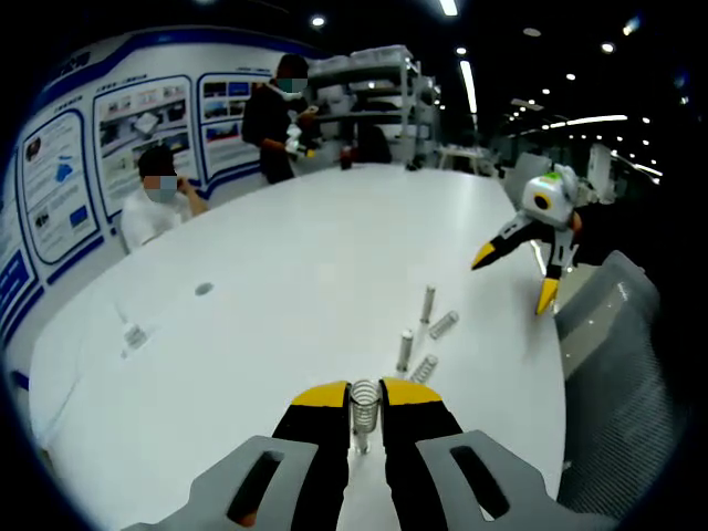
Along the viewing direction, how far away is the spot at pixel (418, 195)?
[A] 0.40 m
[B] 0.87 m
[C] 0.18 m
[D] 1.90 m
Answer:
[B] 0.87 m
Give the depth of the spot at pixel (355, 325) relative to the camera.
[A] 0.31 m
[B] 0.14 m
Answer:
[A] 0.31 m
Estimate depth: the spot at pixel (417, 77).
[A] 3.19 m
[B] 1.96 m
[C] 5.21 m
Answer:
[B] 1.96 m
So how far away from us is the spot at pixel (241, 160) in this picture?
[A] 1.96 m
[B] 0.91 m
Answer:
[A] 1.96 m
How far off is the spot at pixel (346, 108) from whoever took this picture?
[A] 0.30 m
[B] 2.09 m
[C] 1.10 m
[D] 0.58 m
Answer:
[B] 2.09 m
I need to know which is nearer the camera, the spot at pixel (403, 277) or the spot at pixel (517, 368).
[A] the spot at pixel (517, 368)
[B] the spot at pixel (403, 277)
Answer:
[A] the spot at pixel (517, 368)
